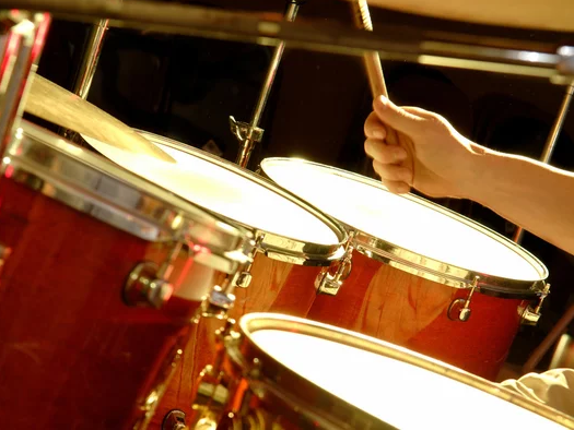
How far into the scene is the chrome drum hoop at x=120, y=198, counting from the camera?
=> 101.1 centimetres
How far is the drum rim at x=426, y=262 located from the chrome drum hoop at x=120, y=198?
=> 57.2 centimetres
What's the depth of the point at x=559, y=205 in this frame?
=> 135.0 centimetres
